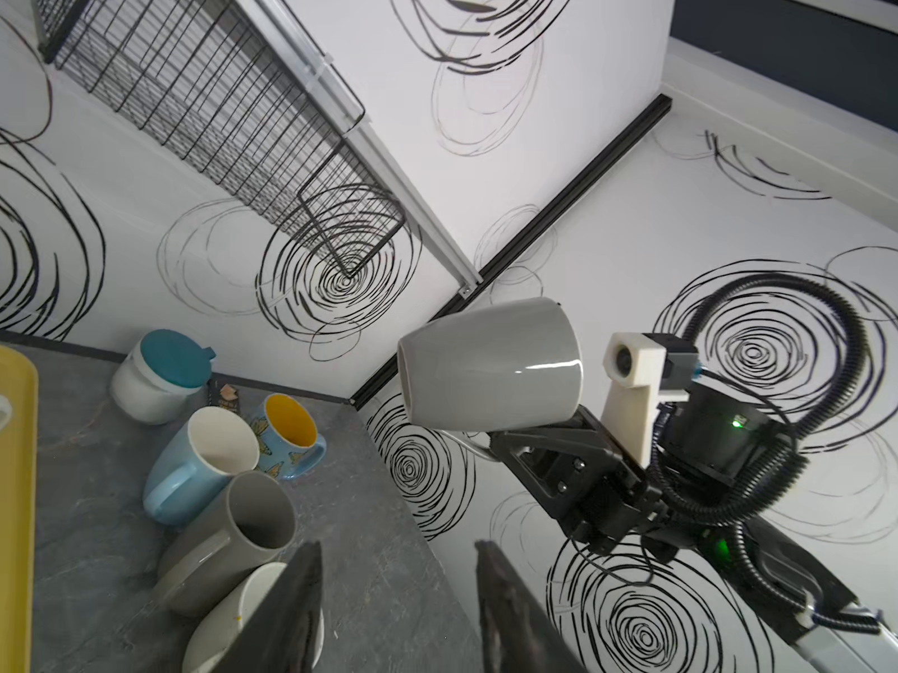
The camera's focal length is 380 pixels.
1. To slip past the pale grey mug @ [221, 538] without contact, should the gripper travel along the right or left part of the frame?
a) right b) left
a) right
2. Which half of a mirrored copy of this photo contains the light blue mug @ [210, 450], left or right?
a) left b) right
b) right
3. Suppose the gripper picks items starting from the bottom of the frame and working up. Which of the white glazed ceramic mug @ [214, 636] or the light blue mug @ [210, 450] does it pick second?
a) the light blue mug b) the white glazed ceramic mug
a) the light blue mug
